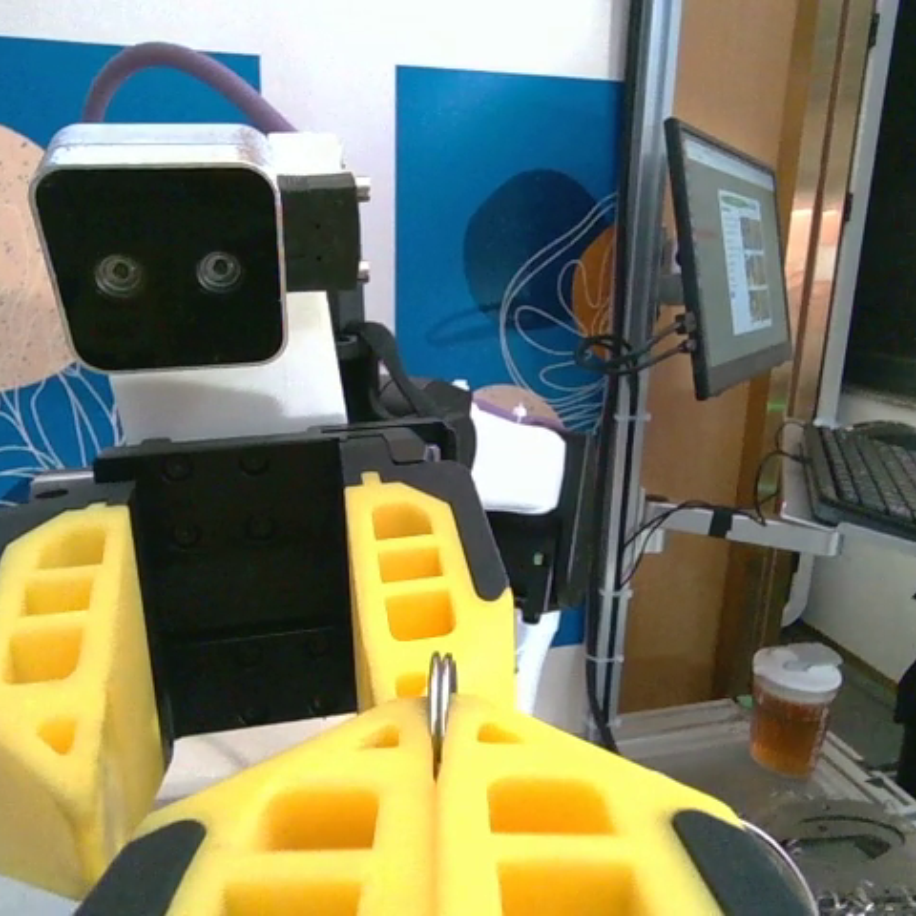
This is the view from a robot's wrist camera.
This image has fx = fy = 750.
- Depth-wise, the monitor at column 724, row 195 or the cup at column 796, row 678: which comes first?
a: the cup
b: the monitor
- b
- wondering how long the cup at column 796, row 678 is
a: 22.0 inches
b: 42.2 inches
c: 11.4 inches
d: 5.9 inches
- d
